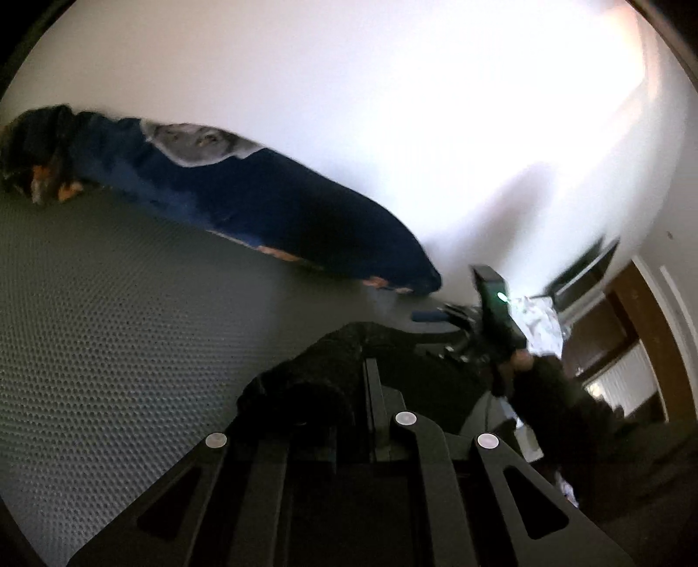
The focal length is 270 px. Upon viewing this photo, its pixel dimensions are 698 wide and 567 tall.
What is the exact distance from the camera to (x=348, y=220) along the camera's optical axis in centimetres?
35.6

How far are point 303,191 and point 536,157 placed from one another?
1.785 ft

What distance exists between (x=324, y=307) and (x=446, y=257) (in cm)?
44.4

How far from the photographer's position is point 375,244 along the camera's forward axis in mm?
409

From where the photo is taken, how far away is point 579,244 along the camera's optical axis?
96.7cm

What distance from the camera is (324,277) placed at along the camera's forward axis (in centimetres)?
40.3

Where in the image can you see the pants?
(314, 375)

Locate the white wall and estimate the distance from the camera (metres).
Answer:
[393, 109], 0.321 metres

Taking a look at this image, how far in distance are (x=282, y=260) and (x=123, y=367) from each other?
0.812 feet

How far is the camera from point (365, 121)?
327 mm

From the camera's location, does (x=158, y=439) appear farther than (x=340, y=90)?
No

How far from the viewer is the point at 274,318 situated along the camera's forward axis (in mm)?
287

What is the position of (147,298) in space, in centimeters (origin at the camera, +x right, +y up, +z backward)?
(-17.5, -0.2, -18.8)

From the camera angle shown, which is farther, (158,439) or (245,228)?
(245,228)

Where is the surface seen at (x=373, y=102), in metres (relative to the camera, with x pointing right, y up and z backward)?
(0.034, 0.268, -0.305)

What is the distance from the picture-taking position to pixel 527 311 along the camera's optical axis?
1.20m

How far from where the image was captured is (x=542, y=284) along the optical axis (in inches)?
46.51

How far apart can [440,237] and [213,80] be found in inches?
21.64
